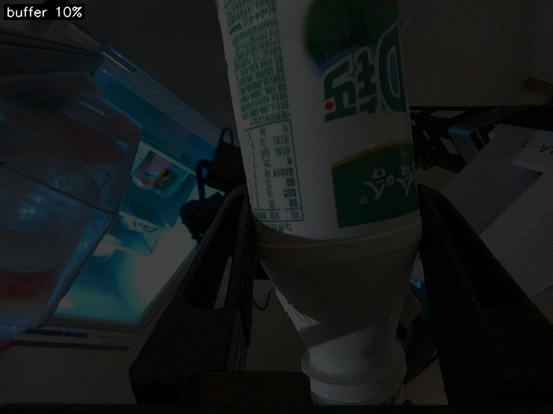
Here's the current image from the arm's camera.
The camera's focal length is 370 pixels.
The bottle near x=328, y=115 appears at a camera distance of 3.3 inches.
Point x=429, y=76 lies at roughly 51.0 inches from the camera.
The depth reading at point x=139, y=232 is 42.9 inches.
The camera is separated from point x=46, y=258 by 10.2 inches.
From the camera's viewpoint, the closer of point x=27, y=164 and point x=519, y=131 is point x=27, y=164.
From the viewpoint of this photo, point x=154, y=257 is 45.3 inches away.
